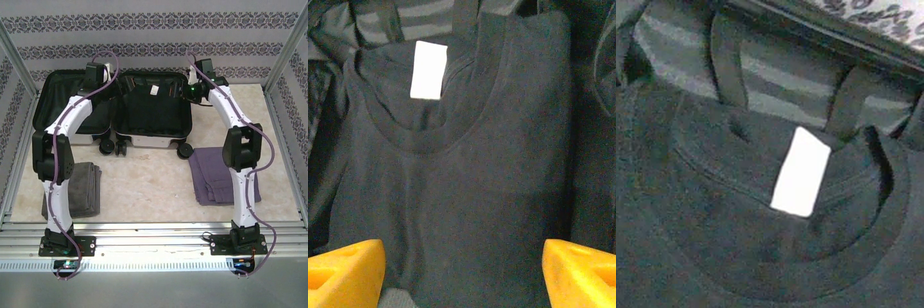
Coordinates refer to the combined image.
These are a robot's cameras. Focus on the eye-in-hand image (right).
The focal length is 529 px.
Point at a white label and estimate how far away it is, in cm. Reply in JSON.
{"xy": [800, 174], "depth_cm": 29.5}
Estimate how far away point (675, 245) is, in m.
0.25
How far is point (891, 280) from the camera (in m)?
0.30
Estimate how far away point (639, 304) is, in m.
0.23
